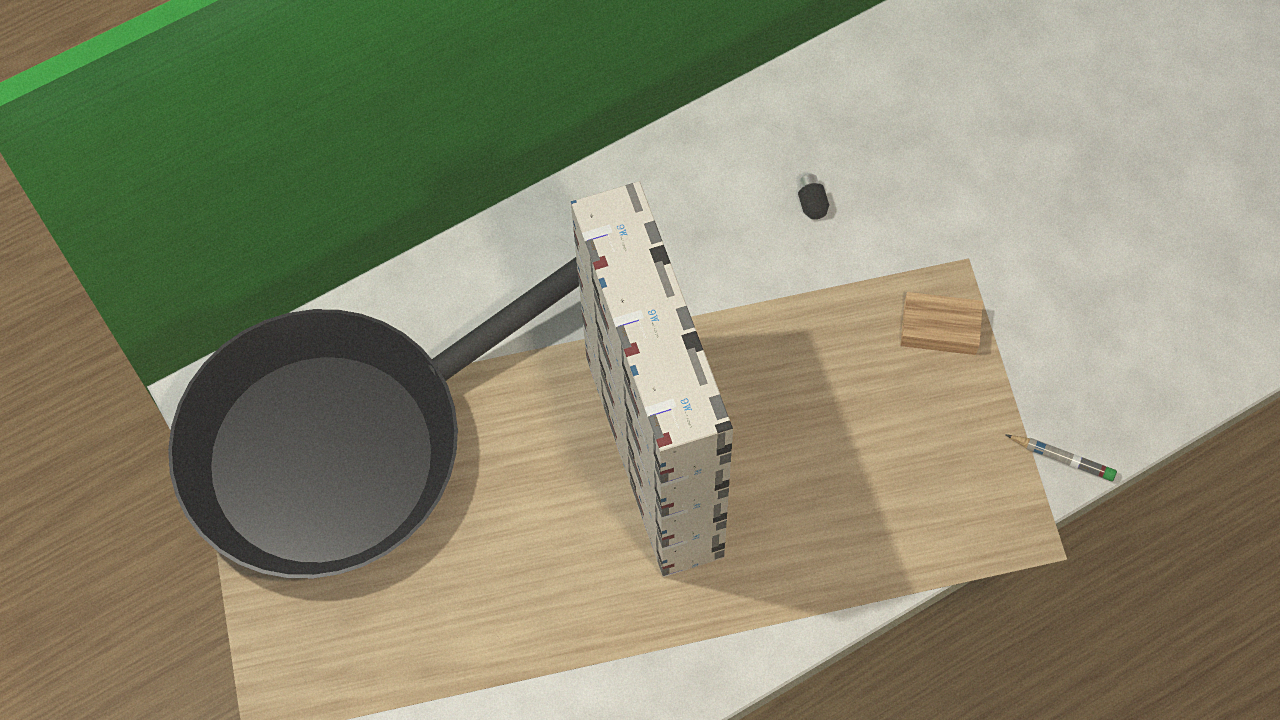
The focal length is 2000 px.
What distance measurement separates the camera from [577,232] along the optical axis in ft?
4.889

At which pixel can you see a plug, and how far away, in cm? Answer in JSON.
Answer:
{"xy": [812, 197], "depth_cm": 176.8}

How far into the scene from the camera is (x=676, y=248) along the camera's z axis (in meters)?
1.776

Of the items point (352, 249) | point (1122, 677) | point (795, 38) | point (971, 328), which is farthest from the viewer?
point (1122, 677)

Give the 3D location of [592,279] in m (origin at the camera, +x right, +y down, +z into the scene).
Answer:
(-0.035, -0.060, 1.486)

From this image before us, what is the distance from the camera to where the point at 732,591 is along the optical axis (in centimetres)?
164.7

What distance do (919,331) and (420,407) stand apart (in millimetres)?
432

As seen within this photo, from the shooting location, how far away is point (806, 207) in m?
1.770

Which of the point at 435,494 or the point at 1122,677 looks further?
the point at 1122,677

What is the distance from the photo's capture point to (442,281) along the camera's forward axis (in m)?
1.767

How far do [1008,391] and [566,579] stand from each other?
0.411 m

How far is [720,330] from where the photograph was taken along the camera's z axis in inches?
68.60

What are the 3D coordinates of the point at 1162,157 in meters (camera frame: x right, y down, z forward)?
(0.471, -0.182, 1.805)

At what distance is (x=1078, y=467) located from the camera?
5.506 ft

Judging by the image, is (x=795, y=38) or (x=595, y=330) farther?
(x=795, y=38)

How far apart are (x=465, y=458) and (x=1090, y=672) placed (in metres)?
1.080

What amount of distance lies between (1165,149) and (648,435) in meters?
0.648

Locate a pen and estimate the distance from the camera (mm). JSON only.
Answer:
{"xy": [1065, 457], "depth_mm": 1679}

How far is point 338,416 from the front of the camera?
1.711m
